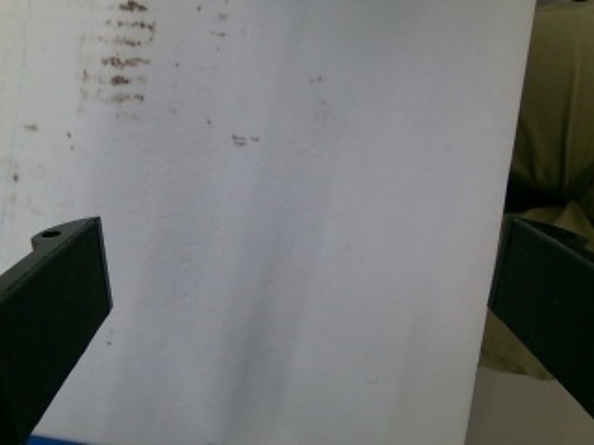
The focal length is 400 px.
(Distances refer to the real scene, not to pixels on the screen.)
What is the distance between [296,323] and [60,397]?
15.0 centimetres

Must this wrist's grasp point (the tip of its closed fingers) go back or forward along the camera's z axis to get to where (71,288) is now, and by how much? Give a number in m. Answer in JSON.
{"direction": "back", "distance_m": 0.036}

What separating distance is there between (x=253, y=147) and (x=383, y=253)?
100 millimetres

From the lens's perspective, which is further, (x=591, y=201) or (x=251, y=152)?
(x=591, y=201)

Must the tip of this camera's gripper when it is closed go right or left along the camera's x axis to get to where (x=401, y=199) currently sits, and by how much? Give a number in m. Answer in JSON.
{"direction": "right", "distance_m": 0.062}

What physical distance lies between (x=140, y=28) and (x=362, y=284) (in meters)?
0.204

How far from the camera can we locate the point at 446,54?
248 millimetres

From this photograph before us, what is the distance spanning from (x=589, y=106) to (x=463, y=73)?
0.213 metres

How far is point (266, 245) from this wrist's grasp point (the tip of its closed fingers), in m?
0.128

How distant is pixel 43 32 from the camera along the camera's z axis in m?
0.230

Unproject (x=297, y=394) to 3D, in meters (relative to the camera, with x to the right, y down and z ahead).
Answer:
(0.000, 0.103, 0.242)

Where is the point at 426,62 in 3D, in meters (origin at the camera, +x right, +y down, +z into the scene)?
(0.077, -0.096, 0.247)

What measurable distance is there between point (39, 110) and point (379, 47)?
0.208 meters

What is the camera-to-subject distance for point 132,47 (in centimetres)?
23.4

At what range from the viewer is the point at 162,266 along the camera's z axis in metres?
0.236

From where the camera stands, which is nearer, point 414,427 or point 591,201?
point 414,427

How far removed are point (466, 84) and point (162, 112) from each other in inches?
7.21

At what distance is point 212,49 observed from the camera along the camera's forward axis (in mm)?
238

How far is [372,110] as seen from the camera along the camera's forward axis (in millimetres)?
245

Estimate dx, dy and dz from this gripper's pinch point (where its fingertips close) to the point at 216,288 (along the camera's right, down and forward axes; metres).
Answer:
(-0.049, 0.032, 0.125)

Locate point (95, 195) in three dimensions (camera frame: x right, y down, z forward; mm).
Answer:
(-121, -16, 233)

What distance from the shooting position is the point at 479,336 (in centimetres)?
25.0

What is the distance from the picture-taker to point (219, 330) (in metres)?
0.239

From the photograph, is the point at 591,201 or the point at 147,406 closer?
the point at 147,406

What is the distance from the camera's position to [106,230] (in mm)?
234
